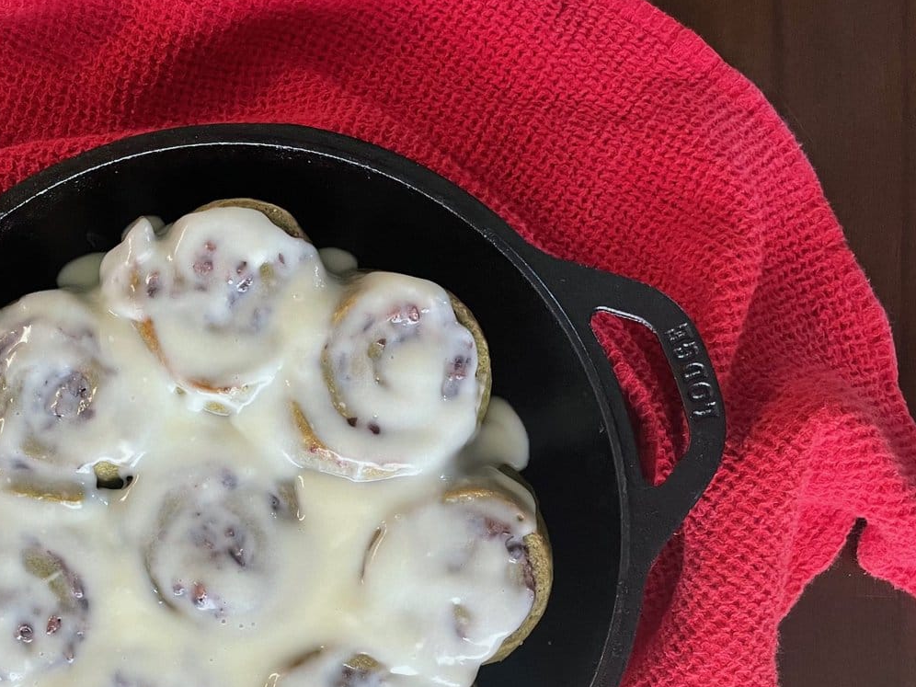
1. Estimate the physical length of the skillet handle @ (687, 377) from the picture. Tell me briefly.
Estimated 0.091 metres.
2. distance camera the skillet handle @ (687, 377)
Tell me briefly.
I'd say 0.589 metres.
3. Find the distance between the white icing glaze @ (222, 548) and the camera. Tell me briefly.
That's 0.613 metres.
